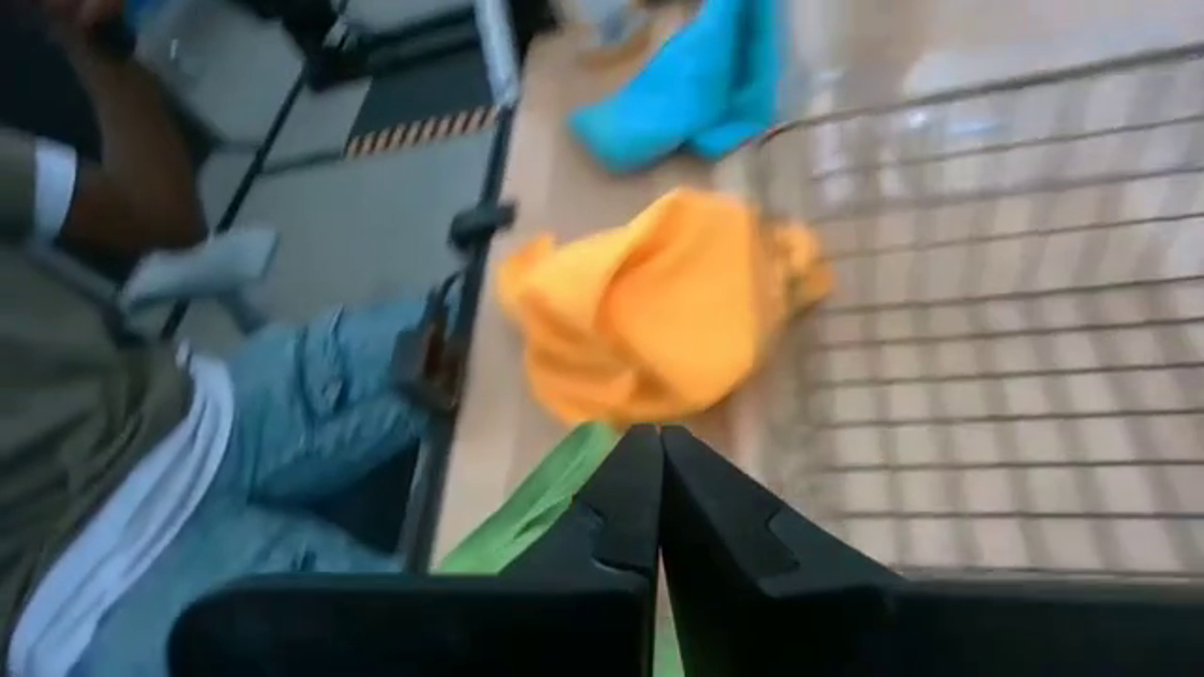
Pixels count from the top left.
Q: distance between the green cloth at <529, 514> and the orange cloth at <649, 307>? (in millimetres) Best guess: 128 millimetres.
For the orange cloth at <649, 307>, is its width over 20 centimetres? Nope
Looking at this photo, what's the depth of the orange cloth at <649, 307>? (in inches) Roughly 13.4 inches.
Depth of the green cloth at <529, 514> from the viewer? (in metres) Looks like 0.305 metres.
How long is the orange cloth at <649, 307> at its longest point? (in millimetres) 190 millimetres, roughly.
